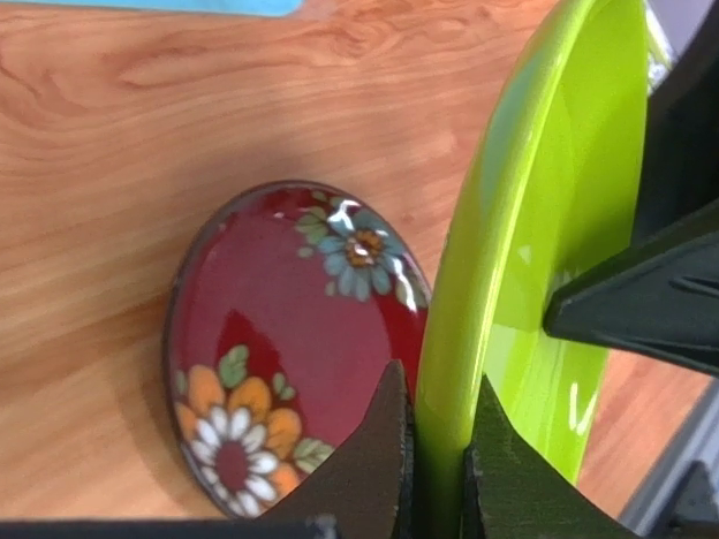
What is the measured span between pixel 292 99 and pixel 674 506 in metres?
0.440

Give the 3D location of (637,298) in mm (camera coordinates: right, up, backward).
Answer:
(74, -8, -193)

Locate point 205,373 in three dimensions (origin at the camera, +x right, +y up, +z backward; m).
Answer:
(-0.058, -0.040, -0.294)

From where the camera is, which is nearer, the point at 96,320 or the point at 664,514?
the point at 96,320

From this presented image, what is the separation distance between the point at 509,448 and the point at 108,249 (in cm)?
22.7

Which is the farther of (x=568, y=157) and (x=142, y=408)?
(x=142, y=408)

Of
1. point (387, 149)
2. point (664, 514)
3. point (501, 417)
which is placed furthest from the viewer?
point (664, 514)

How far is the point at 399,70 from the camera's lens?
0.433 m

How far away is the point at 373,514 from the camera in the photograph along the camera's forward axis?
78 millimetres

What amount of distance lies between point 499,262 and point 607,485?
46.7 centimetres

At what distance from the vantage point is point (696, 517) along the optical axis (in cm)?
58.7

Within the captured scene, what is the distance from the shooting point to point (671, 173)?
0.816 feet

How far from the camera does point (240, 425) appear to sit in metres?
0.302

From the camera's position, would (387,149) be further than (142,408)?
Yes

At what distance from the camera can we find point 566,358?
0.215 m

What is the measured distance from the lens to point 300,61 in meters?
0.379

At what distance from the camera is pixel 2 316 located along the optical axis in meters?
0.262

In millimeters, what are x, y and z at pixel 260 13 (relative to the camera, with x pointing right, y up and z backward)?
(-46, 121, -366)

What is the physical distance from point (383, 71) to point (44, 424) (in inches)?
10.09

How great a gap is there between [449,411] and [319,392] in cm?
23.9

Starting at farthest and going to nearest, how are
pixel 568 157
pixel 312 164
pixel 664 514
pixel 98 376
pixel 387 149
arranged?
1. pixel 664 514
2. pixel 387 149
3. pixel 312 164
4. pixel 98 376
5. pixel 568 157

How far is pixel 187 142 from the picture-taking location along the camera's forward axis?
0.325 metres

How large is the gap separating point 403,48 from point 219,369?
0.758ft
